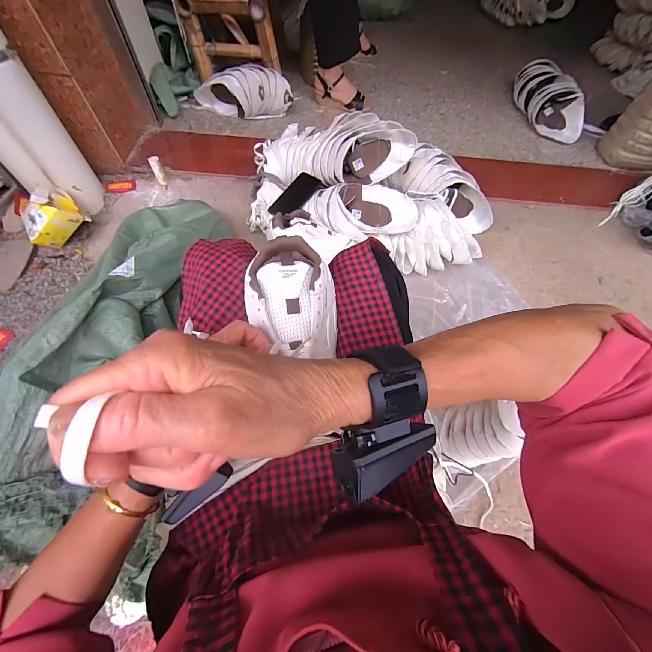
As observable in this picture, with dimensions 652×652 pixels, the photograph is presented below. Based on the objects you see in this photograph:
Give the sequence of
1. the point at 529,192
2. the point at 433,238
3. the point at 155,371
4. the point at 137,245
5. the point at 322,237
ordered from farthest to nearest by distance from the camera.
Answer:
the point at 529,192
the point at 433,238
the point at 322,237
the point at 137,245
the point at 155,371

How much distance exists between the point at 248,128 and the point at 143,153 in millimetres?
368

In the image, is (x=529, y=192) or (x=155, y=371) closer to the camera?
(x=155, y=371)

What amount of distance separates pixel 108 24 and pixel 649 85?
1624 mm

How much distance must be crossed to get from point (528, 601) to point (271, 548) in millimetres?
175

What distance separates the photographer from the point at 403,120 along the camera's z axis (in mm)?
1141

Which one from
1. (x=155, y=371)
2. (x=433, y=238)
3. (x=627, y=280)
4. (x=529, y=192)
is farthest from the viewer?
(x=529, y=192)

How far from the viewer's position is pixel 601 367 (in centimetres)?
18.6

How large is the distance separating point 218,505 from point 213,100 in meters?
1.309

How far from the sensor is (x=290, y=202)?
32.26 inches

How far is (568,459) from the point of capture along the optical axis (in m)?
0.186

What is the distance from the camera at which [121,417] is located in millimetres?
111

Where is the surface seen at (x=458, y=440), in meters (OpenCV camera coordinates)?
(0.313, 0.271, 0.706)

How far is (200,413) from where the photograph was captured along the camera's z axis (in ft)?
0.376

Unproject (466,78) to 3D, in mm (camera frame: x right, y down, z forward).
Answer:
(611, -1077, 1295)

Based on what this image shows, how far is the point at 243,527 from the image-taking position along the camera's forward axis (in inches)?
10.46

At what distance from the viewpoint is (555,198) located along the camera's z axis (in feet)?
3.243

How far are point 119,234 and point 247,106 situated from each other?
0.662 meters

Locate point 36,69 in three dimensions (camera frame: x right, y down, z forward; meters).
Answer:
(-0.700, -0.621, 0.722)

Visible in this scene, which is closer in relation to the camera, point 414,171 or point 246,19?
point 414,171

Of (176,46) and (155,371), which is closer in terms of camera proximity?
(155,371)

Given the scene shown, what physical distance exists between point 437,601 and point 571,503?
100 millimetres

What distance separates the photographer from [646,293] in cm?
88.7
